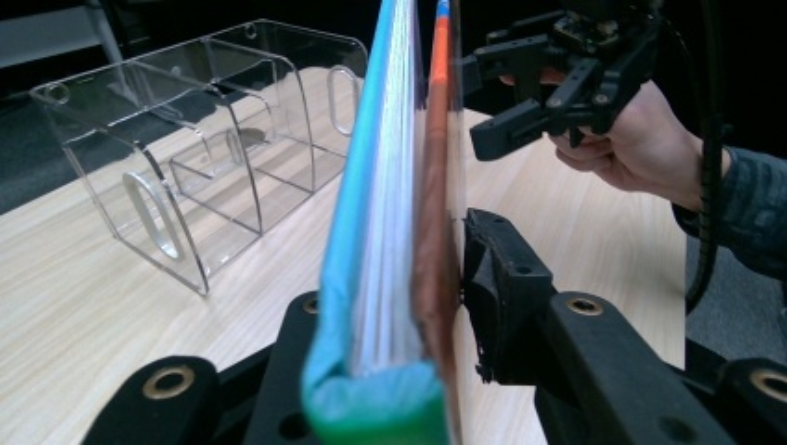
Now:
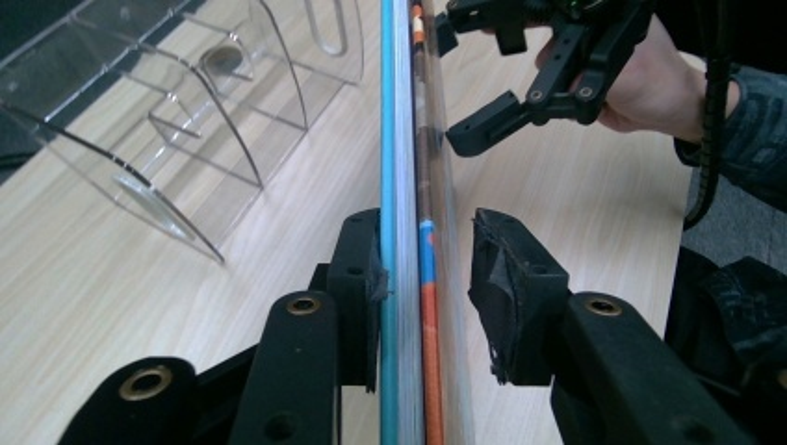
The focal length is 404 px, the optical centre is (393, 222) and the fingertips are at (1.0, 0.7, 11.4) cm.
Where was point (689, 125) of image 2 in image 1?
[688, 184]
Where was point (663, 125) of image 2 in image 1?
[664, 182]
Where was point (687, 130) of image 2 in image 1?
[687, 190]
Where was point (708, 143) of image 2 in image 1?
[707, 202]
